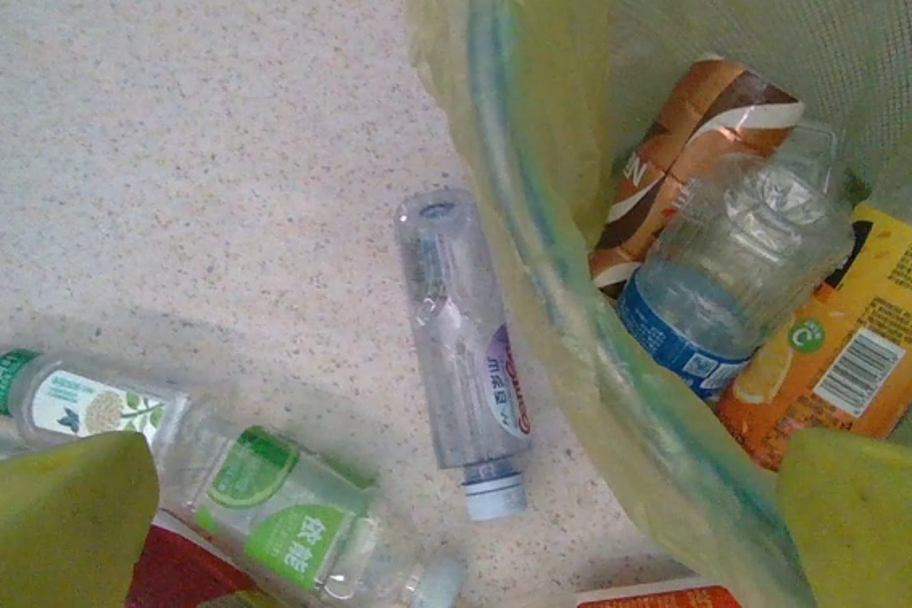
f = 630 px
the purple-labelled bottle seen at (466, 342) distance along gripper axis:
21 cm.
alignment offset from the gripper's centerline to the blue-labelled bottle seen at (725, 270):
13 cm right / 8 cm down.
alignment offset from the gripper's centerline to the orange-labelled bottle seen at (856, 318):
16 cm right / 7 cm down.
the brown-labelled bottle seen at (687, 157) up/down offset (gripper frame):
3 cm down.
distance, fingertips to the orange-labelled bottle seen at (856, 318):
22 cm.
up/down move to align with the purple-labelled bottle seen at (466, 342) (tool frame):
13 cm down.
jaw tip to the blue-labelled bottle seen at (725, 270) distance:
25 cm.
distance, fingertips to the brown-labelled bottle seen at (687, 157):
25 cm.
